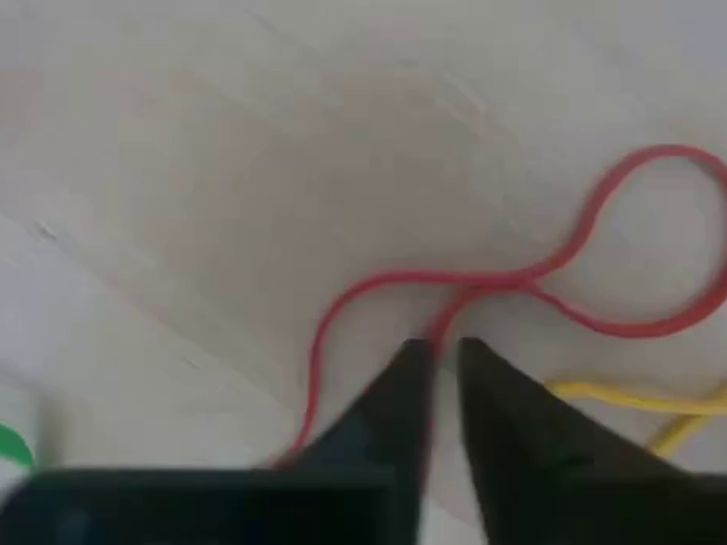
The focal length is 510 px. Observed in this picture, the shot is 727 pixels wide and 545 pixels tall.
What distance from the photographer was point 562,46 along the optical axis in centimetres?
7.4

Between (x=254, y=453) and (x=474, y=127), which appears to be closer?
(x=474, y=127)

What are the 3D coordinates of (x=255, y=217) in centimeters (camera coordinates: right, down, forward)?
(-1.8, -0.9, 8.7)

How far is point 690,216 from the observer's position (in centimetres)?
8.1

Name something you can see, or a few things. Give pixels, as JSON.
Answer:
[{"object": "red rubber band", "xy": [668, 235]}]

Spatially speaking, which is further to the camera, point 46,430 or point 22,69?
point 46,430

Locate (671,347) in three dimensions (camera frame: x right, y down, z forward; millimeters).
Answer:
(56, 14, 89)

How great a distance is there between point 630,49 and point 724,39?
0.014 m

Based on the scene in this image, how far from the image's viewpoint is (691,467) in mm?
98

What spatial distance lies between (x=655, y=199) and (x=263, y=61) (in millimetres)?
66

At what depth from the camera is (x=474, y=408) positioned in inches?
3.13

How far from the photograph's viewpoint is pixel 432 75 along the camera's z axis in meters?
0.077

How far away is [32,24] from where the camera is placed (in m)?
0.079

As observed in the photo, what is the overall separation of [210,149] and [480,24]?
46 mm

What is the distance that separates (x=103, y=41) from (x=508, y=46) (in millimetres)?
61

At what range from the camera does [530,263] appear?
8.6 centimetres

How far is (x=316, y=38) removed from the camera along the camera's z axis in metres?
0.076
